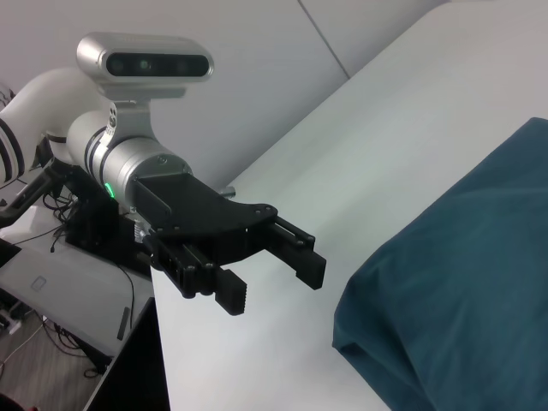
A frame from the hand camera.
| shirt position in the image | (462,291) |
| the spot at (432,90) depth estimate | 0.612 metres. |
